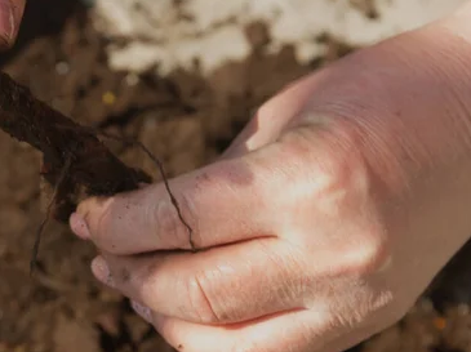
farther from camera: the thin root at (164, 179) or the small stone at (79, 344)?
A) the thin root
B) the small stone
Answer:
B
